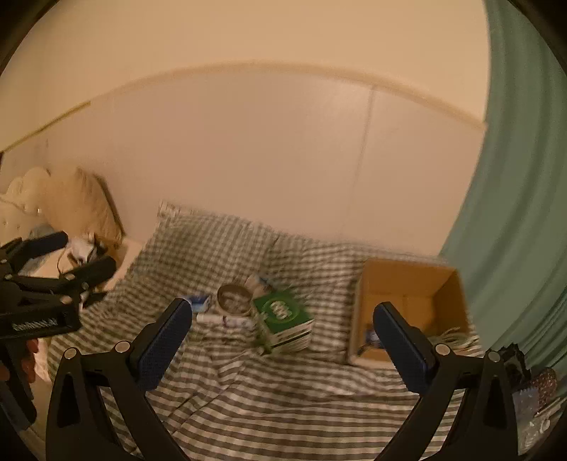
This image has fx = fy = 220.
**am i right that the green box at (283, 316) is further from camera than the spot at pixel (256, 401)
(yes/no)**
yes

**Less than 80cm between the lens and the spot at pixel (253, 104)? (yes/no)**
yes

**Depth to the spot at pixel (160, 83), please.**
41.5cm

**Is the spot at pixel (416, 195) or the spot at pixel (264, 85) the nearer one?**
the spot at pixel (264, 85)

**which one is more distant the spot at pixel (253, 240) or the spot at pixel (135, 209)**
the spot at pixel (135, 209)

